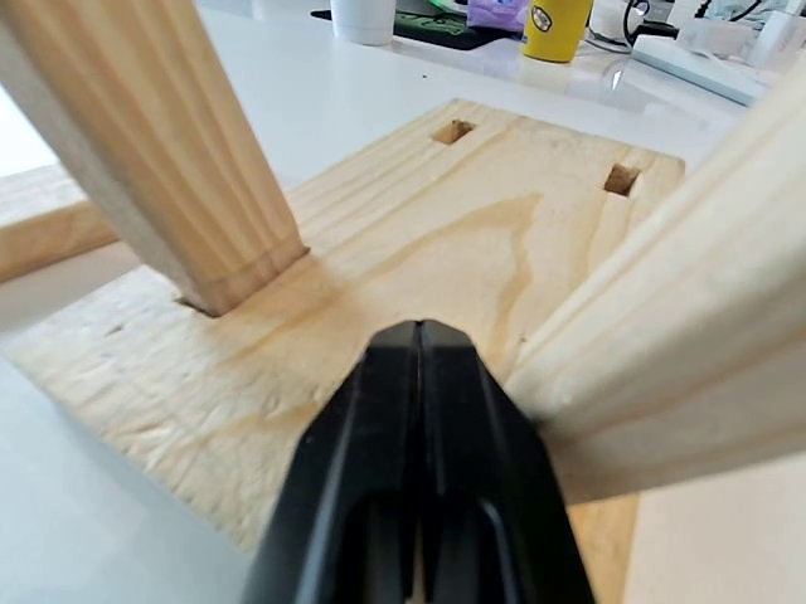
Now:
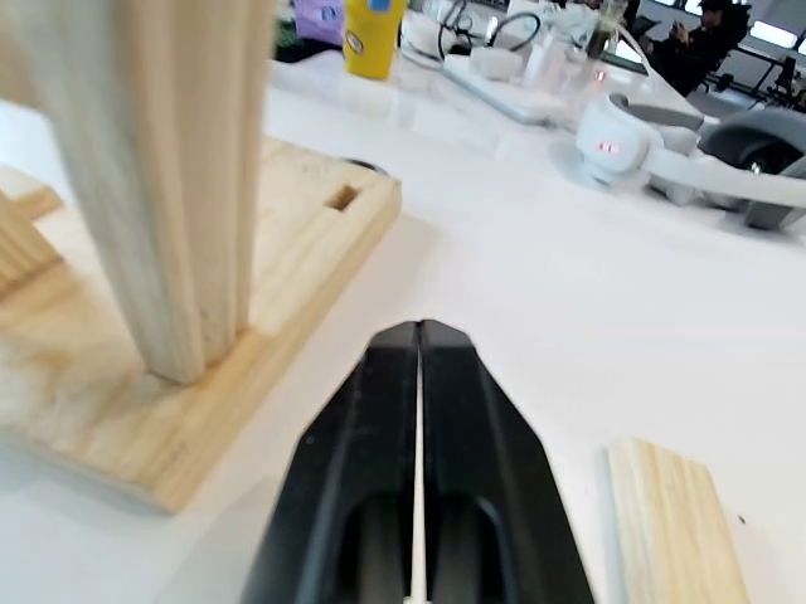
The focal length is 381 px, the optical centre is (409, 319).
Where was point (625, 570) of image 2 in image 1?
out of view
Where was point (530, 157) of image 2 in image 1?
[788, 145]
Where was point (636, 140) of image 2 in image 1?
out of view
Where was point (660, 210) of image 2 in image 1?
out of view
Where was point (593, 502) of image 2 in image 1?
out of view
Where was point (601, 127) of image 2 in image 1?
out of view
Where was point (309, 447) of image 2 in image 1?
on the gripper
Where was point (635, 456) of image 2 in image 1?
out of view
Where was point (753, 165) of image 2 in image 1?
out of view
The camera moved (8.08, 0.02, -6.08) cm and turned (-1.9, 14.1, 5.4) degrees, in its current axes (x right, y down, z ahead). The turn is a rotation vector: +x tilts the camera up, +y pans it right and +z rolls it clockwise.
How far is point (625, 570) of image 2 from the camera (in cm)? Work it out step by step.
In image 1: out of view, so can't triangulate
Estimated depth ≈ 14.1 cm
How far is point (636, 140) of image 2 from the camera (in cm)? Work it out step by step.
In image 1: out of view, so can't triangulate
Estimated depth ≈ 37.3 cm
